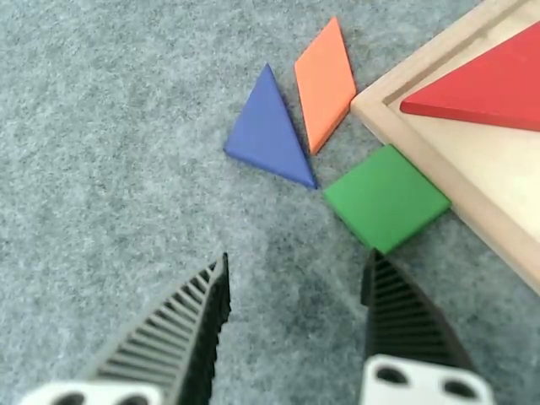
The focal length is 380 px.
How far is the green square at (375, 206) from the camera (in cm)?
15.2
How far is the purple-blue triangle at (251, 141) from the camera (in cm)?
17.4
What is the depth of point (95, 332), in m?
0.17
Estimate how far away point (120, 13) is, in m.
0.23
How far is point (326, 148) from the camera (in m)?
0.18
